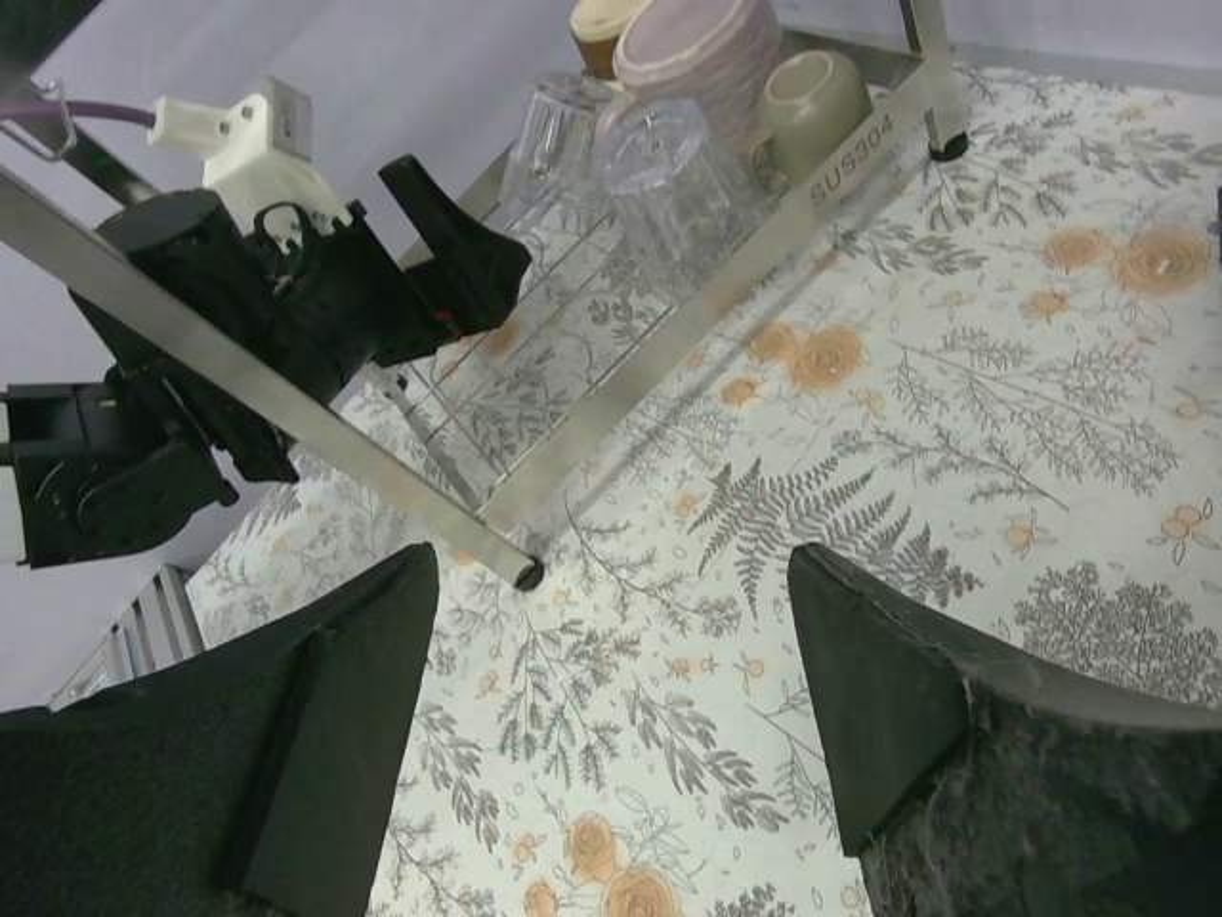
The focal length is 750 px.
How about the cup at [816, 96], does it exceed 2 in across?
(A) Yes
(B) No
A
